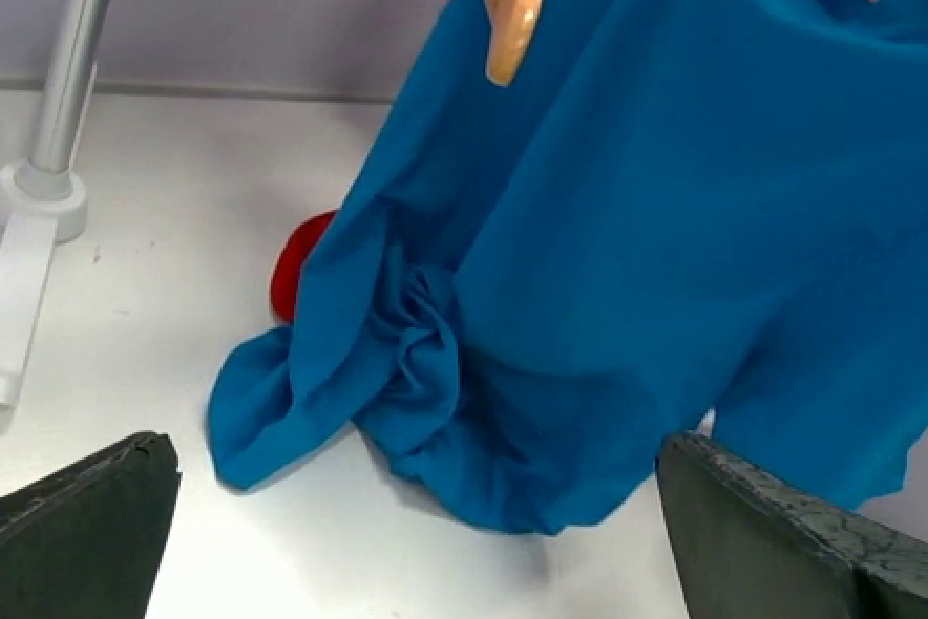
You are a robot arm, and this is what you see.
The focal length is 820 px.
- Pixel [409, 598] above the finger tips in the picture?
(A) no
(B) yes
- A
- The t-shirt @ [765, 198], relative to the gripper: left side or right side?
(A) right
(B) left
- A
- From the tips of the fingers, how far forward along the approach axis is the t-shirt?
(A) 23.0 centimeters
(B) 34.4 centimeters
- A
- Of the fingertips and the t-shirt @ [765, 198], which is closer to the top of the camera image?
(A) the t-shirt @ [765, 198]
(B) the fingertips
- A
